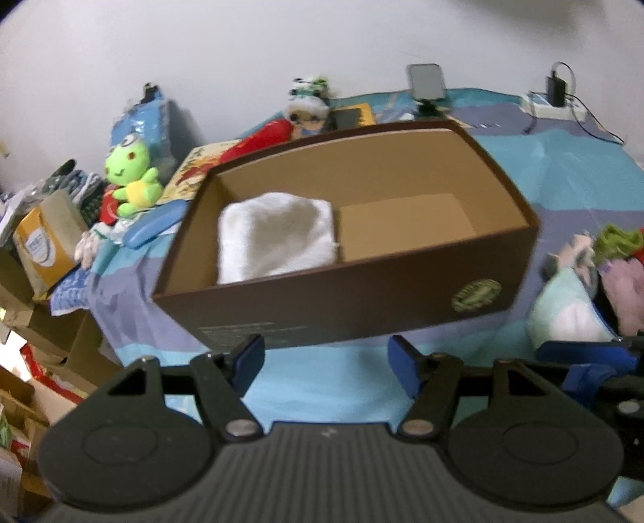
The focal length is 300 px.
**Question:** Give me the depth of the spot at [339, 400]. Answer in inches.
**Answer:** 9.6 in

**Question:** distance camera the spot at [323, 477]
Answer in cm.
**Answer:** 4.3 cm

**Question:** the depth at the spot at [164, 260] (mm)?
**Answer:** 246 mm

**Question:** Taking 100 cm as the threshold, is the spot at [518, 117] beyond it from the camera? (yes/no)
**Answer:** no

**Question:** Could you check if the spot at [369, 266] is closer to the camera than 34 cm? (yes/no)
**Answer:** yes

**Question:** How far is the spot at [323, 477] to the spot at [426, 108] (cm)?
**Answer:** 66.9 cm

